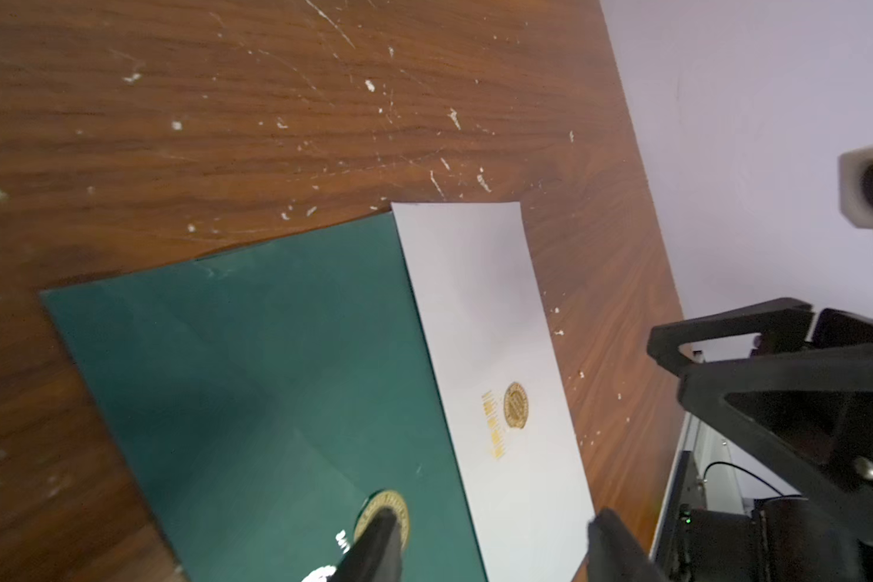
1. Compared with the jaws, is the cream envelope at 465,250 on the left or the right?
Left.
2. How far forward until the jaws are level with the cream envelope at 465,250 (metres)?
0.136 m forward.
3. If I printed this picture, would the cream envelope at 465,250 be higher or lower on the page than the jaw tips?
The cream envelope at 465,250 is higher in the picture.
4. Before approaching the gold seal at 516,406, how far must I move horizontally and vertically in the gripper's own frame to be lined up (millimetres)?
In the gripper's own frame, pointing the fingers straight at the gold seal at 516,406 calls for a shift of 14 mm right and 68 mm down.
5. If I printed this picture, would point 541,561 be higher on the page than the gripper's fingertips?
No.
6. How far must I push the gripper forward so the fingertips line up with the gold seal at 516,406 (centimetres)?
Approx. 11.2 cm.
